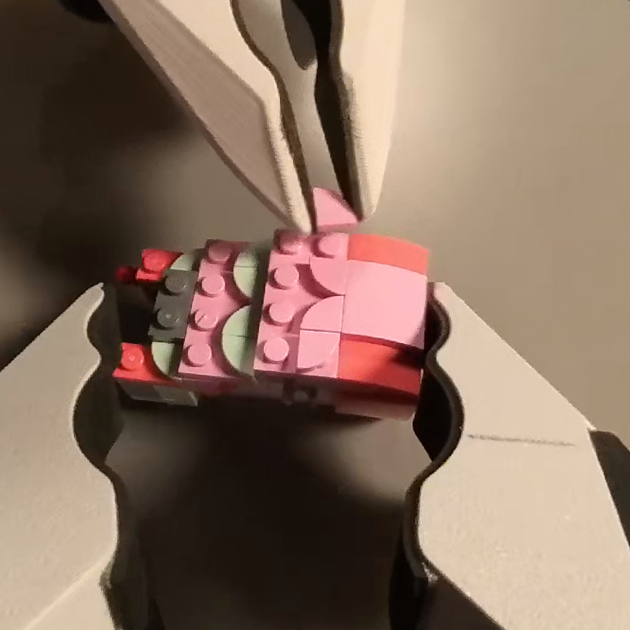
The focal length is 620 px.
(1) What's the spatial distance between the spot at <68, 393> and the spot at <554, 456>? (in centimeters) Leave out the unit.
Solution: 7.3
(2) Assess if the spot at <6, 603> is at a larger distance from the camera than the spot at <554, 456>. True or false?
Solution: False
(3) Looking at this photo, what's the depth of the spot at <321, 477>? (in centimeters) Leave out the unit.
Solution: 15.1
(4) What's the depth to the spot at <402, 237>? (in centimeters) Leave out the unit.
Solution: 18.1
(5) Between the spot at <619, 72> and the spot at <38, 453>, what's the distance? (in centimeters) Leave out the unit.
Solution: 20.5
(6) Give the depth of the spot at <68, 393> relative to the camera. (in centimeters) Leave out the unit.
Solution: 9.5
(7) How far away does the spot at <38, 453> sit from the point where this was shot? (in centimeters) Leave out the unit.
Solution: 8.4
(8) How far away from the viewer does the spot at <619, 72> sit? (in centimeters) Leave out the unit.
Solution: 20.7
